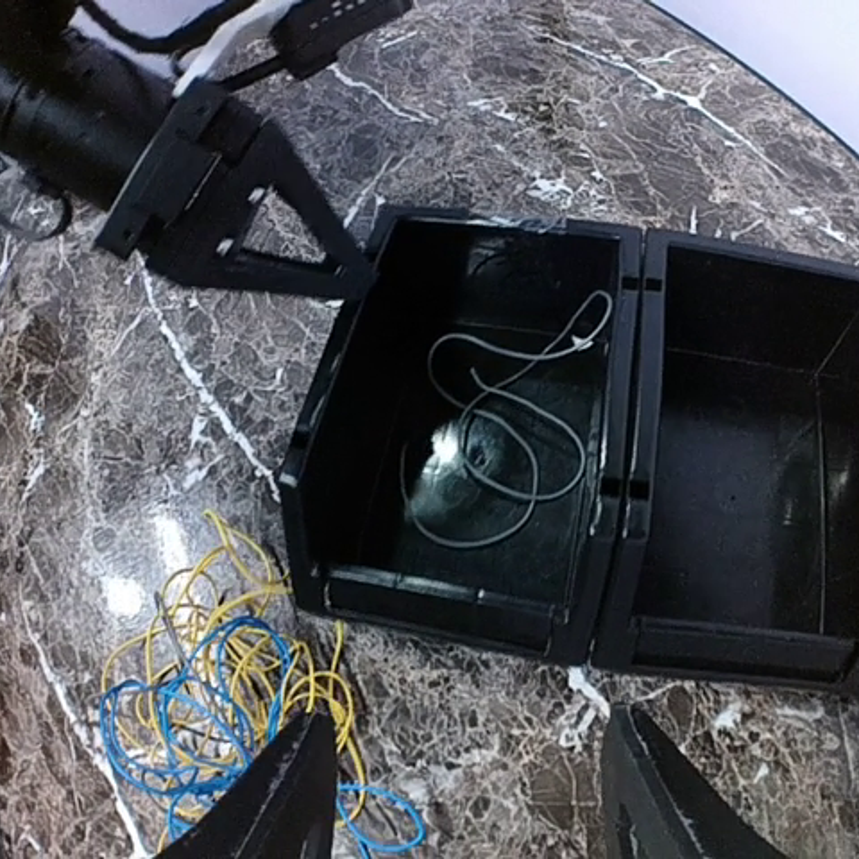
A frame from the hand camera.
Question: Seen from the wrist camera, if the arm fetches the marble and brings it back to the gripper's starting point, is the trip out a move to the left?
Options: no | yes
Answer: yes

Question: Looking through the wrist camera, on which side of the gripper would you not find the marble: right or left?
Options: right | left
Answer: right

